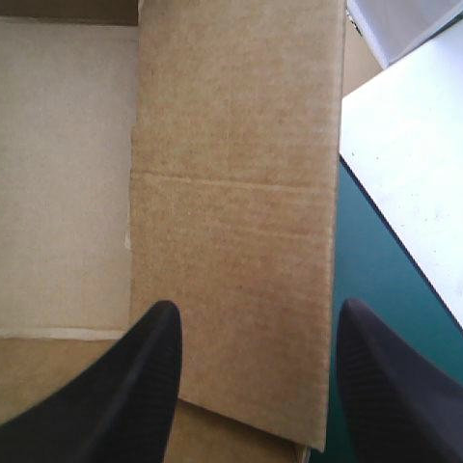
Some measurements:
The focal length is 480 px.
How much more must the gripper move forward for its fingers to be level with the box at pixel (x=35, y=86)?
roughly 16.7 cm

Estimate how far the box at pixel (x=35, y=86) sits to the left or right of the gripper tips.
left by 12.0 cm

